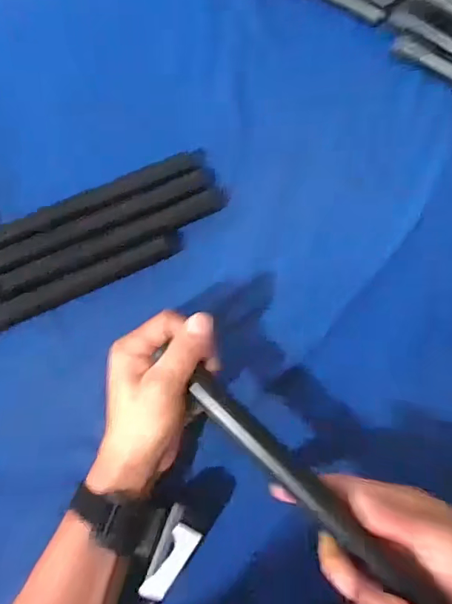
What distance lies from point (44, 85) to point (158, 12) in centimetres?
17.8

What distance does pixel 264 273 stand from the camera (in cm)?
47.8

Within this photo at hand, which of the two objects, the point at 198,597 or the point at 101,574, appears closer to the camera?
the point at 101,574

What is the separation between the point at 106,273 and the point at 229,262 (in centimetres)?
12.3

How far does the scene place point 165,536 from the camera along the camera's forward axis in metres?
0.358

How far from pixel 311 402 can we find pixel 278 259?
0.139 m

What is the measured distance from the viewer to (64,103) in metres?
0.516

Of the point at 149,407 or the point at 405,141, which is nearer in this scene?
the point at 149,407

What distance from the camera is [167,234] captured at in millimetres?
472

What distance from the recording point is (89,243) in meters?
0.446

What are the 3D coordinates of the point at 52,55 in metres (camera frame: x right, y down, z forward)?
(-0.212, -0.303, 0.541)

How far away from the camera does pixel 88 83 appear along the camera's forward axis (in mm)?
531

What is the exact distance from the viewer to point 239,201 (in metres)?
0.500

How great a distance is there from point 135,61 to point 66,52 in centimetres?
8.8

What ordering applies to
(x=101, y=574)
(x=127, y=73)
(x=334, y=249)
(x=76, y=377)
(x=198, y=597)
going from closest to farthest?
1. (x=101, y=574)
2. (x=198, y=597)
3. (x=76, y=377)
4. (x=334, y=249)
5. (x=127, y=73)

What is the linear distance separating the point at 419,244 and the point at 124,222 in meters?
0.291

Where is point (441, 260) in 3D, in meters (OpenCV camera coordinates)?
(0.204, -0.043, 0.495)

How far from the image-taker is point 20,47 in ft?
1.758

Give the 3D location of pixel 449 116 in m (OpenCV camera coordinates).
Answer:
(0.238, -0.203, 0.548)

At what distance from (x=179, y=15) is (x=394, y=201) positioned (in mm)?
348

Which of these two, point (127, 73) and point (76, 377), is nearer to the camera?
point (76, 377)

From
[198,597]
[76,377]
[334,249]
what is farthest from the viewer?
[334,249]

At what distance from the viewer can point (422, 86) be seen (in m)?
0.553
